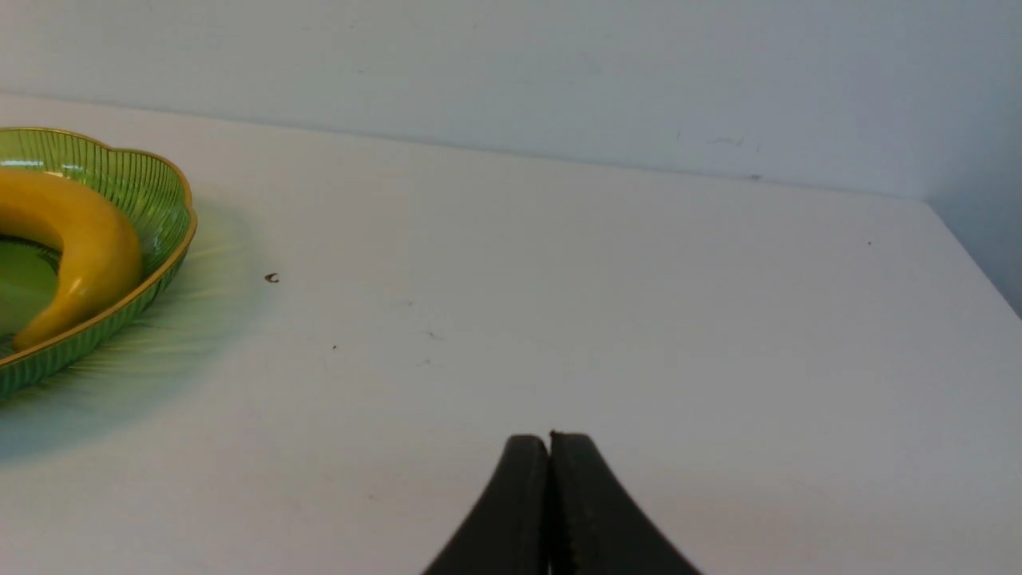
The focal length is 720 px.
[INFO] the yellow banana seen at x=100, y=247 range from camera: 14.1 inches
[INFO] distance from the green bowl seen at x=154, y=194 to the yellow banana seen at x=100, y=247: 2.8 inches
